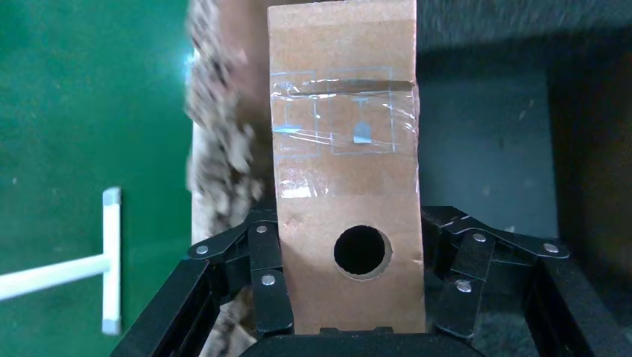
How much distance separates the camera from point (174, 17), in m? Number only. 0.370
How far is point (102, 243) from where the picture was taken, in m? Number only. 0.420
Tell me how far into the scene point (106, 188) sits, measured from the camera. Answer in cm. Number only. 41.3
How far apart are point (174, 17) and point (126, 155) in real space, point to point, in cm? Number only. 17.5
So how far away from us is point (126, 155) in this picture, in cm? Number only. 40.2
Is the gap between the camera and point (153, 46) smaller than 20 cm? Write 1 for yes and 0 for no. 0
